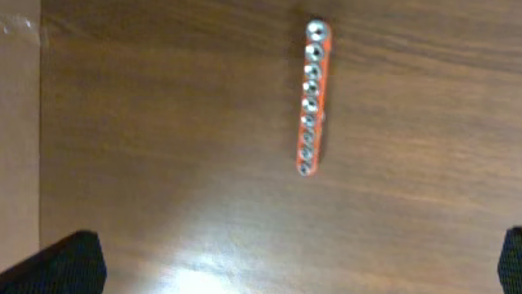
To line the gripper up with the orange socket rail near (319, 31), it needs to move 1.2 cm to the right.
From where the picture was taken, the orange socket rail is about 32.0 cm away.
